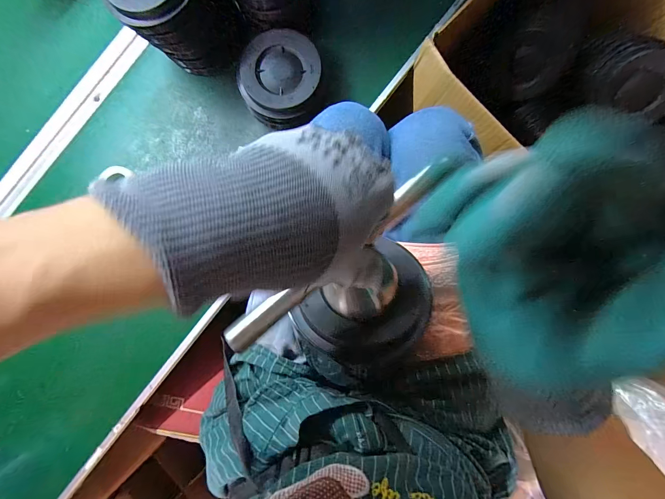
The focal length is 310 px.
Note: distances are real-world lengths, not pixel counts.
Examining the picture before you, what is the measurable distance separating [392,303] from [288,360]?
0.580 feet

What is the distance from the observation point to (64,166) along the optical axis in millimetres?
460

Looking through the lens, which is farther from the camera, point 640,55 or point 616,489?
point 640,55

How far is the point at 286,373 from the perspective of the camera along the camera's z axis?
0.370 m

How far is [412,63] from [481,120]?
134 millimetres

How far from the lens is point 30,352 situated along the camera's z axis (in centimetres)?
52.5

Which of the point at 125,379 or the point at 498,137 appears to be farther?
the point at 125,379

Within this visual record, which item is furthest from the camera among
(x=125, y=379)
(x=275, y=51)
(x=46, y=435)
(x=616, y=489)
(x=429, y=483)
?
(x=125, y=379)

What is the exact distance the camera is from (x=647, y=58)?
46.5 centimetres

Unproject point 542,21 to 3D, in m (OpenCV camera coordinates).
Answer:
(0.364, -0.394, 0.545)

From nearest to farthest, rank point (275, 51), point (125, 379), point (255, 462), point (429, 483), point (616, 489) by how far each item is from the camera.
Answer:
point (616, 489)
point (429, 483)
point (255, 462)
point (275, 51)
point (125, 379)

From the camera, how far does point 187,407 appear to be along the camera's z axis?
0.511 metres

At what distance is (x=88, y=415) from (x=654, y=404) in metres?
0.941

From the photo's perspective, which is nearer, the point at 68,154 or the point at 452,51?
the point at 68,154

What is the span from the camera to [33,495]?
1.829 feet

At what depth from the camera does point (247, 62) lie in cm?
42.6

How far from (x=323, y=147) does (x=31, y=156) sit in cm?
56.8

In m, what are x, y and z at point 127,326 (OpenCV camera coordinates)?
(-0.456, 0.172, 0.698)

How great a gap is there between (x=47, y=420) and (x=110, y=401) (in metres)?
0.110

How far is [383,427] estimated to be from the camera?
0.340 meters

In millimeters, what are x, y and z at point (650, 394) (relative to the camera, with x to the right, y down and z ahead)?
(403, 184, 399)

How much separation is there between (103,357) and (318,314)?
0.635 m

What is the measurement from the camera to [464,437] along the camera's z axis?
37.3cm
